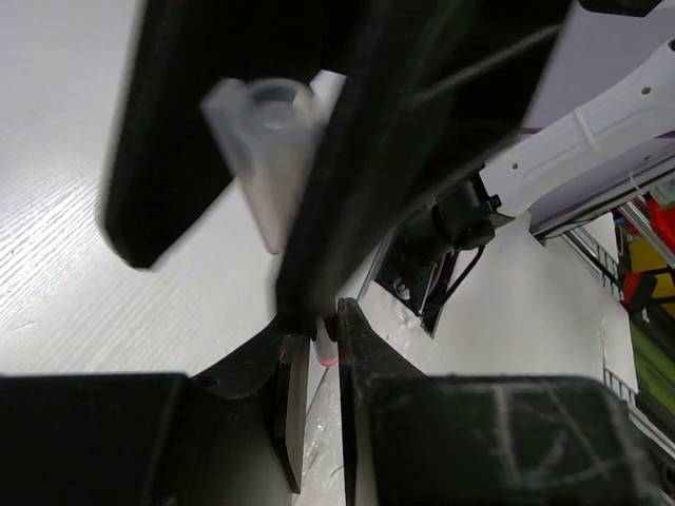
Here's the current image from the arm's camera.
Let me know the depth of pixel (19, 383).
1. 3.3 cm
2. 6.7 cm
1
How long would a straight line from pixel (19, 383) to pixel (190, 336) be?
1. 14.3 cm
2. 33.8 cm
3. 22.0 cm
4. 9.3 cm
2
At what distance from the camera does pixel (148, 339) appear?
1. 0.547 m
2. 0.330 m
2
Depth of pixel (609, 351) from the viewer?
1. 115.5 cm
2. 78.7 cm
2
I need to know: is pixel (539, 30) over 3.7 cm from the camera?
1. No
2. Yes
2
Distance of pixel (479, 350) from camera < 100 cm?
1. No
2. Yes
2
